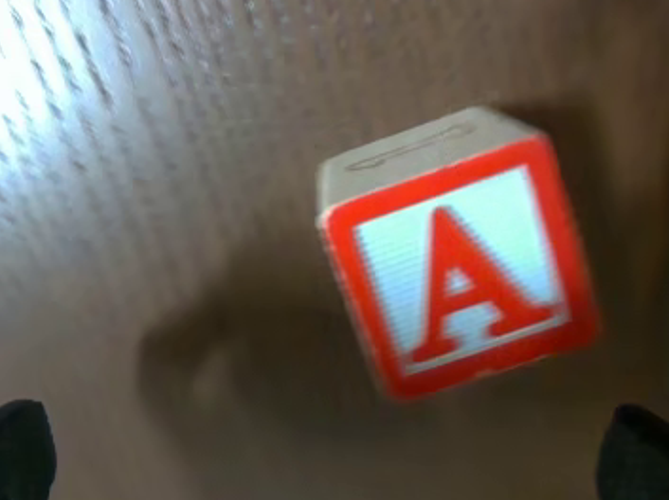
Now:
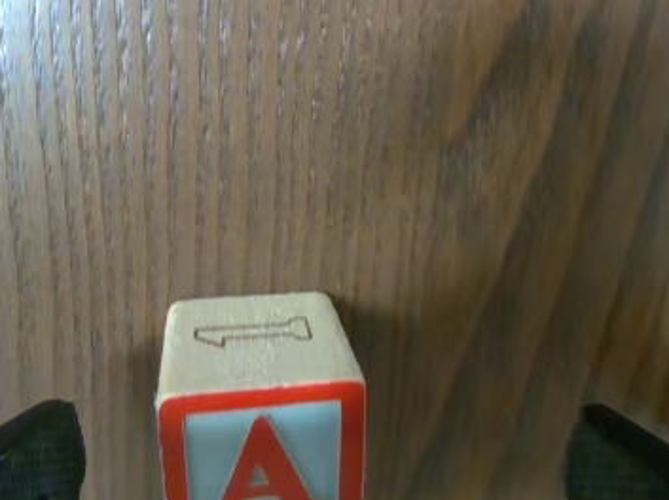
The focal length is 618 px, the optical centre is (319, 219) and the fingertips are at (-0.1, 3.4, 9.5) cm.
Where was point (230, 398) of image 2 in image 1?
[396, 194]
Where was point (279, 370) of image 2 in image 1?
[444, 159]
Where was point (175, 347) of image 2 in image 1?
[331, 183]
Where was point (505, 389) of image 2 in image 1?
out of view
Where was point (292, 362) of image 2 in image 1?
[458, 150]
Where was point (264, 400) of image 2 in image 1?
[435, 188]
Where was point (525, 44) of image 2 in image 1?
out of view
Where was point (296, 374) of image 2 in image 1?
[465, 155]
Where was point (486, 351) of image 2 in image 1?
out of view
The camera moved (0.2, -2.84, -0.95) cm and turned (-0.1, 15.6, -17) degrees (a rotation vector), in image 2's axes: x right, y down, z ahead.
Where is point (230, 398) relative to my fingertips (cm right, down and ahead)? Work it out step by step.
Match in image 1: (396, 194)
Lens distortion: small
With the camera's turn undone = (396, 194) rotated by (0.1, -15.6, 17) degrees = (233, 192)
Shift in y = 192 - 398 = -206 px
Pixels from centre = 192 - 219 = -27 px
Depth = (focal length × move down - pixels from centre × move ahead) / shift = (618 × (-2.84) - (-27) × (-0.95)) / (-206) = (-1755.12 - 25.65) / (-206) = -1780.77 / (-206) = 8.6 cm
Right of the camera = (x - centre x) × depth / focal length = (230 - 319) × 8.6 / 618 = -1.2 cm
Down from the camera = (y - centre y) × depth / focal length = (398 - 219) × 8.6 / 618 = 2.5 cm
Offset = (right, down, depth) - fingertips = (-1.2, 2.5, 8.6) - (-0.1, 3.4, 9.5) = (-1.1, -0.9, -0.9) cm
Between the fingers? maybe
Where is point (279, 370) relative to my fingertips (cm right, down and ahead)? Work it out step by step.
Match in image 1: (444, 159)
Lens distortion: small
With the camera's turn undone = (444, 159) rotated by (0.1, -15.6, 17) degrees = (288, 173)
Shift in y = 173 - 370 = -197 px
Pixels from centre = 173 - 219 = -46 px
Depth = (focal length × move down - pixels from centre × move ahead) / shift = (618 × (-2.84) - (-46) × (-0.95)) / (-197) = (-1755.12 - 43.7) / (-197) = -1798.82 / (-197) = 9.1 cm
Right of the camera = (x - centre x) × depth / focal length = (279 - 319) × 9.1 / 618 = -0.6 cm
Down from the camera = (y - centre y) × depth / focal length = (370 - 219) × 9.1 / 618 = 2.2 cm
Offset = (right, down, depth) - fingertips = (-0.6, 2.2, 9.1) - (-0.1, 3.4, 9.5) = (-0.5, -1.2, -0.4) cm
Between the fingers? maybe
